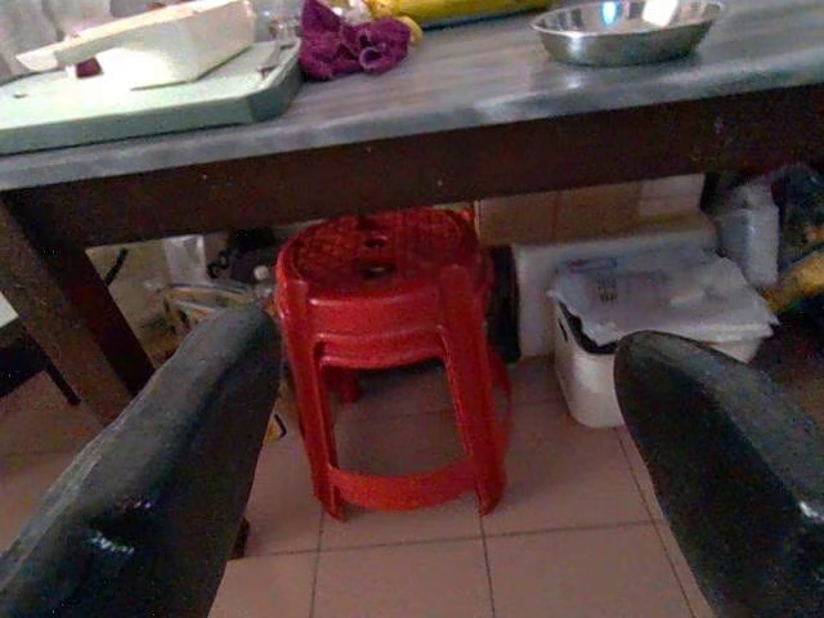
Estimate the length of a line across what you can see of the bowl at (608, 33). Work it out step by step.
Actual size ≈ 12.6 cm
Edges: (540, 35), (707, 31)
Apparent size = √((707 - 540)² + (35 - 31)²) = 167 px
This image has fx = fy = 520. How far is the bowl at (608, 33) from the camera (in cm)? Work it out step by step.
Distance = focal length × actual size / apparent size = 520 × 12.6 / 167 = 39.2 cm
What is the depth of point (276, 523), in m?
0.926
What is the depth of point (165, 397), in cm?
6.7
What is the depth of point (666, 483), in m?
0.084
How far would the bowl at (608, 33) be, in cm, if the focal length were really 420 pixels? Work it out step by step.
Distance = focal length × actual size / apparent size = 420 × 12.6 / 167 = 31.7 cm
